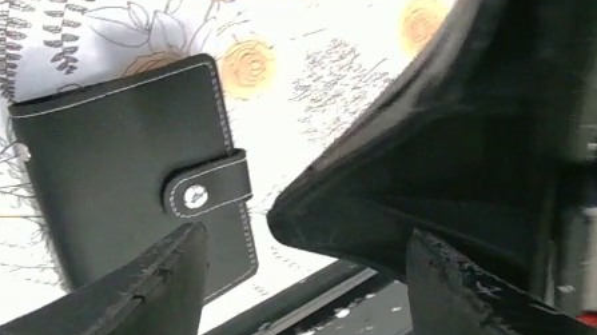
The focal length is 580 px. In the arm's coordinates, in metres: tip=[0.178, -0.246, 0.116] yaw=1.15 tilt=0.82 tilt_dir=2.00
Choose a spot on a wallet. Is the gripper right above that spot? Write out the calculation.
Wallet: pixel (136, 170)
Where the gripper would land: (166, 154)
Gap right in the picture ≈ -0.013 m
Gap up in the picture ≈ -0.003 m
Picture right, in the arm's axes = (cos(yaw), sin(yaw)) = (cos(1.15), sin(1.15)) = (0.408, 0.913)
Picture up, in the arm's axes = (-sin(yaw), cos(yaw)) = (-0.913, 0.408)
Move = gap right × picture right + gap up × picture up = -0.013 × (0.408, 0.913) + (-0.003) × (-0.913, 0.408) = (-0.003, -0.013) m
Goal = tip + move = (0.178, -0.246) + (-0.003, -0.013) = (0.175, -0.259) m
Distance to move = √((-0.003)² + (-0.013)²) = 0.013 m
Lined up (within 0.02 m)? 0.013 < 0.02, so yes
